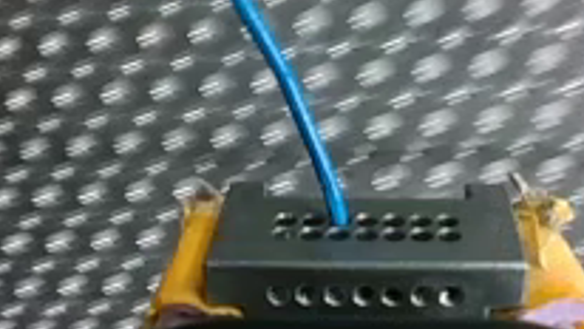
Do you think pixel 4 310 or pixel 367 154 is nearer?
pixel 367 154

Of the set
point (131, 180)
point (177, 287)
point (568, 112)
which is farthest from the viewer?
point (131, 180)

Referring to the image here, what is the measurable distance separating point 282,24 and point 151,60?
5.2 centimetres

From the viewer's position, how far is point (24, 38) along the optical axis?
34.3 centimetres

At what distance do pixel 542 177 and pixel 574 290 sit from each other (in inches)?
8.56

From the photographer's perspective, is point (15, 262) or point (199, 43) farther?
point (15, 262)

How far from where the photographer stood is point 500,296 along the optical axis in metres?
0.109

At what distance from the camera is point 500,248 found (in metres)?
0.110

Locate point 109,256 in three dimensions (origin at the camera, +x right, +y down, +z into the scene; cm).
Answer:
(-7.5, 3.8, 36.2)

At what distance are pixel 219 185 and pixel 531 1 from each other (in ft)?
0.450

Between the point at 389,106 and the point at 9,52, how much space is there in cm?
14.9

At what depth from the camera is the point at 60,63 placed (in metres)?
0.343

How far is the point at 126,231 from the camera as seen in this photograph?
358 millimetres

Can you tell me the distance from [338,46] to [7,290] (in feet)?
0.587

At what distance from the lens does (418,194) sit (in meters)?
0.336

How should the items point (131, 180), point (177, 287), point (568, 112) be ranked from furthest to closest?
1. point (131, 180)
2. point (568, 112)
3. point (177, 287)

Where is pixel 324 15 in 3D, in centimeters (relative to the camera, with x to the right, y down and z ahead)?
(1.2, -5.6, 32.4)

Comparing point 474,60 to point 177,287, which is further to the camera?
point 474,60

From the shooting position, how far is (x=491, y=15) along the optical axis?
30.8cm

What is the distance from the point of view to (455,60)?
1.039ft

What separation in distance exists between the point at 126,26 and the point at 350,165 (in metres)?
0.100

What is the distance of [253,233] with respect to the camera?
116 mm

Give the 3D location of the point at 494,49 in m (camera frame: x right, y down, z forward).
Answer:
(0.075, -0.043, 0.311)
